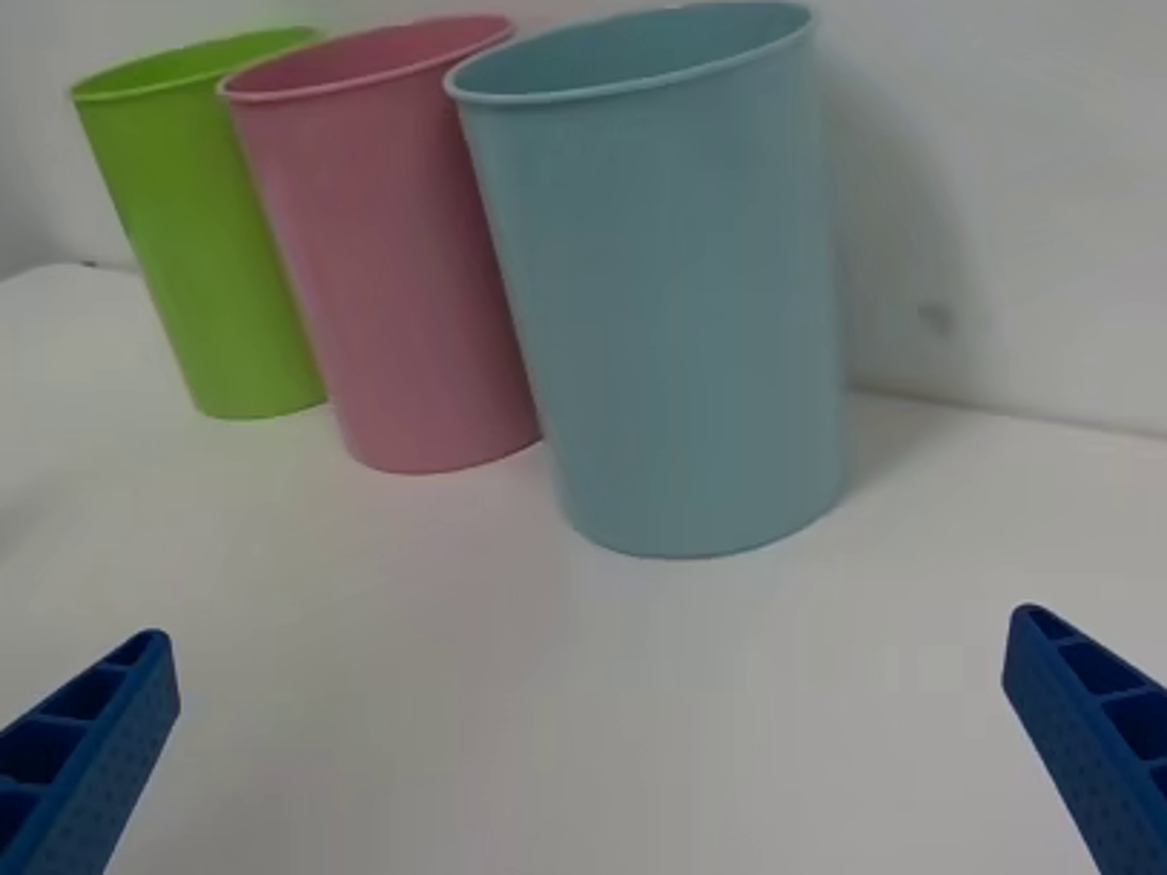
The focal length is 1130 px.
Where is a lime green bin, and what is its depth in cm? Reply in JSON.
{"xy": [199, 213], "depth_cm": 68.4}
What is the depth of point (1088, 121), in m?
0.49
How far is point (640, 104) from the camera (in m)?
0.42
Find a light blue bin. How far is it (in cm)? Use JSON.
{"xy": [658, 268], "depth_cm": 45.4}
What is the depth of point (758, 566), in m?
0.51
